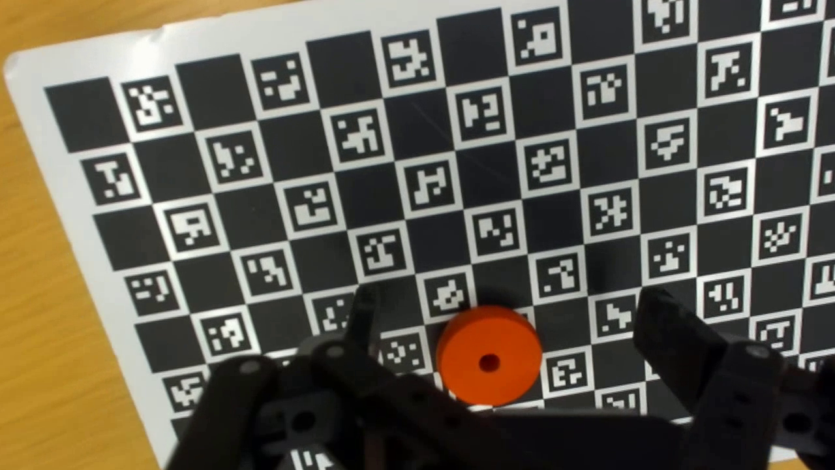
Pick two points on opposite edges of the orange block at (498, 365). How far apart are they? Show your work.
True span ≈ 3.8 cm
Opposite edges: (453, 317), (525, 393)
Span in pixels = √((525 - 453)² + (393 - 317)²) = 105 px
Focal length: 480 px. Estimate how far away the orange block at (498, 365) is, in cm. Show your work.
Distance from the camera = focal length × true span / span in pixels = 480 × 3.8 / 105 = 17.4 cm
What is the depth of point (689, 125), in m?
0.157
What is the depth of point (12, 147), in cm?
16.6
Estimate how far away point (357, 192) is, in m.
0.158
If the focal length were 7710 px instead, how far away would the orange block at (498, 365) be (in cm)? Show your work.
Distance from the camera = focal length × true span / span in pixels = 7710 × 3.8 / 105 = 279.0 cm
